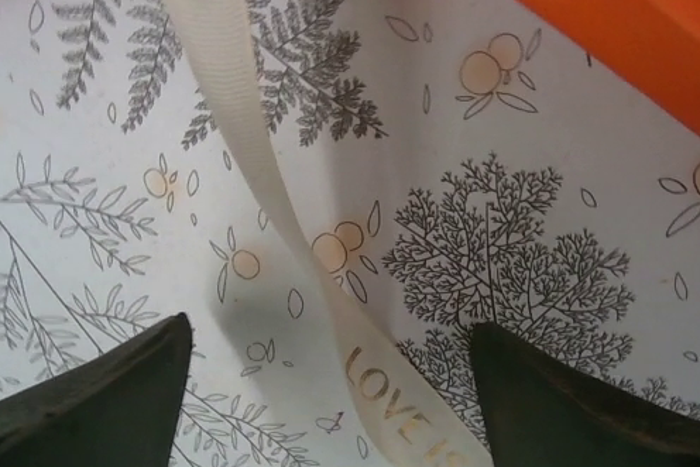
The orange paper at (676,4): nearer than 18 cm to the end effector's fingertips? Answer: Yes
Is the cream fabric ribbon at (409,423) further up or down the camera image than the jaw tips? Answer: Down
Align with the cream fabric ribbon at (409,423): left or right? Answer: Right
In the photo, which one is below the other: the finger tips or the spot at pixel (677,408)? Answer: The spot at pixel (677,408)
